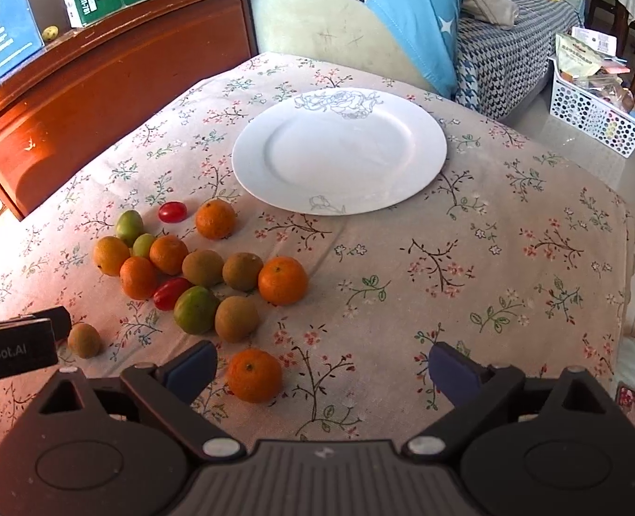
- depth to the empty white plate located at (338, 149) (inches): 12.8
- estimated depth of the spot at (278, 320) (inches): 8.9
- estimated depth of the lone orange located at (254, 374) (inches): 7.1
